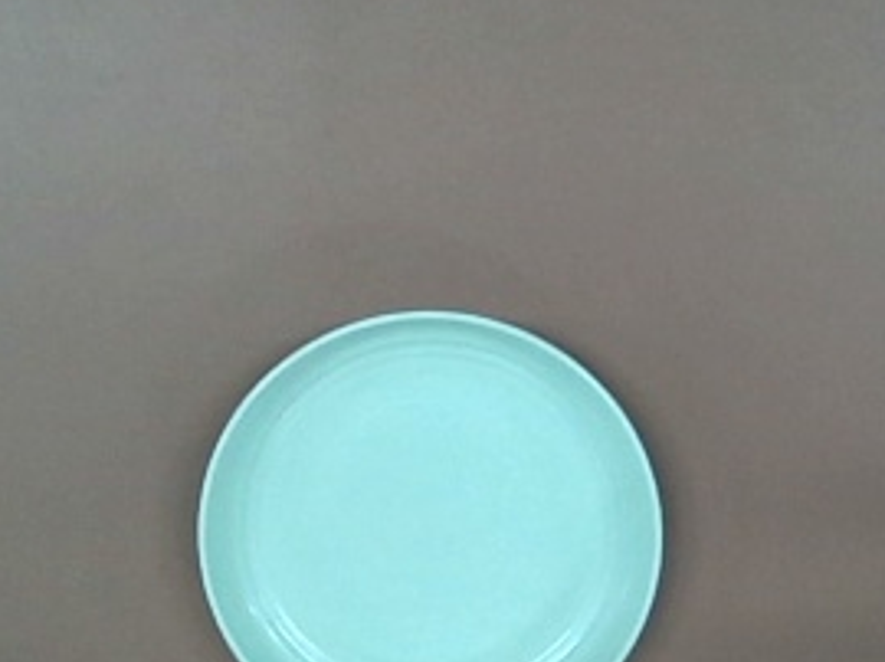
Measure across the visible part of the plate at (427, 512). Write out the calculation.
True span ≈ 19.8 cm
Edges: (198, 535), (660, 535)
Span in pixels = 660 - 198 = 462 px
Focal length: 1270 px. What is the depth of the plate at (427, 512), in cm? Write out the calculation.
Distance from the camera = focal length · true span / span in pixels = 1270 · 19.8 / 462 = 54.4 cm
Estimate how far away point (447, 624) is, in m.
0.569
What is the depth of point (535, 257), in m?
0.546
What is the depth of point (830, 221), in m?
0.543
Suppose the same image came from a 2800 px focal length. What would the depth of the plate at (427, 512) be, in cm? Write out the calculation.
Distance from the camera = focal length · true span / span in pixels = 2800 · 19.8 / 462 = 120.0 cm
